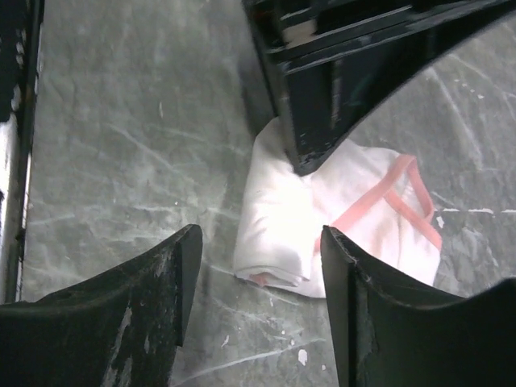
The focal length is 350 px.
lateral correction for the cloth seen at <364, 195>	right
fingertip plane to the cloth seen at <364, 195>	5.3 centimetres
